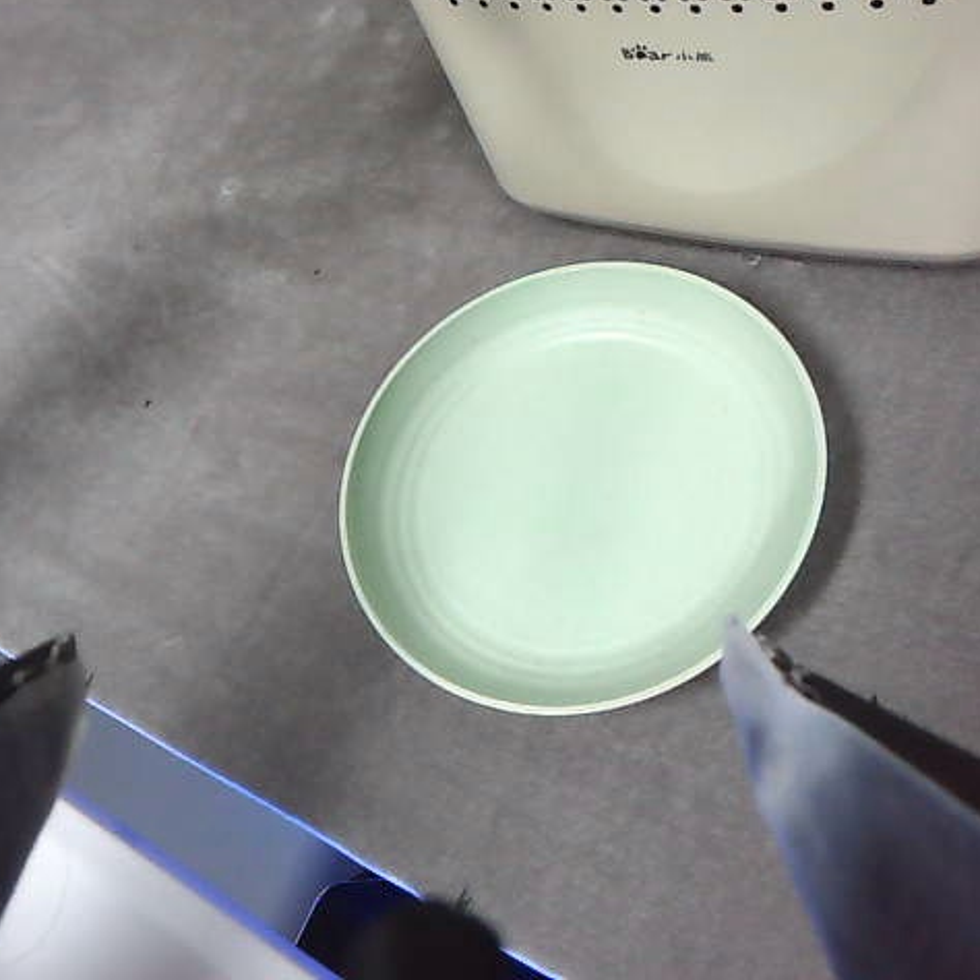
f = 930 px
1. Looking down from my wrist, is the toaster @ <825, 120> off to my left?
no
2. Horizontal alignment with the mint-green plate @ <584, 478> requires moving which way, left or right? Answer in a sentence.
To grasp the mint-green plate @ <584, 478>, the jaws have to slide right.
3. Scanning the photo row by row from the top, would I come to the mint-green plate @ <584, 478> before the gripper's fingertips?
Yes.
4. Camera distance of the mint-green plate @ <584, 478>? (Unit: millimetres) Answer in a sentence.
The distance from the camera to the mint-green plate @ <584, 478> is 388 millimeters.
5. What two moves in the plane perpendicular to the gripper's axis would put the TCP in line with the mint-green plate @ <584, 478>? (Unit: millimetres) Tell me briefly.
Move 72 millimeters right and 67 millimeters down.
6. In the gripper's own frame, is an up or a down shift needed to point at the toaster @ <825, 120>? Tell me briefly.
Move the gripper up.
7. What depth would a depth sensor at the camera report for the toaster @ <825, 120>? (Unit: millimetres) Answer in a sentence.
The distance between the lens and the toaster @ <825, 120> is 311 millimeters.
